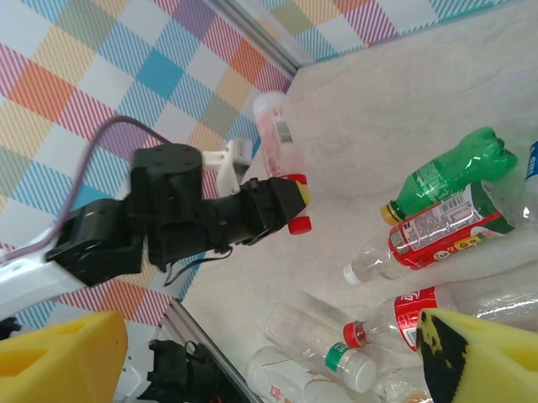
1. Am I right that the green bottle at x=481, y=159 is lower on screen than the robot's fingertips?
No.
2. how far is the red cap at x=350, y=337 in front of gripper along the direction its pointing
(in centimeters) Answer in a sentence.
The forward offset of the red cap at x=350, y=337 from the gripper's fingertips along the gripper's axis is 22.0 cm.
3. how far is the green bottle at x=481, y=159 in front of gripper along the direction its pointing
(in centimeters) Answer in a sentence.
The forward offset of the green bottle at x=481, y=159 from the gripper's fingertips along the gripper's axis is 28.5 cm.
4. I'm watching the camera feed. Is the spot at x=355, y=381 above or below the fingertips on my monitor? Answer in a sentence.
In the camera image, the spot at x=355, y=381 is below the fingertips.
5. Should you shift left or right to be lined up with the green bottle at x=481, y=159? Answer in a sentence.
With respect to the fingers, the green bottle at x=481, y=159 is located on the right.
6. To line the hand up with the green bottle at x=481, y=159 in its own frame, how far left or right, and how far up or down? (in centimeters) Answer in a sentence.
To center the green bottle at x=481, y=159 on the tool axis, the gripper moves 24.0 cm right and 4.6 cm down.
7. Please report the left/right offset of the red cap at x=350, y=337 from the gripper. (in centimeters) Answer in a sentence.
Centering the tool tip on the red cap at x=350, y=337 calls for a sideways translation of 10.1 cm right.
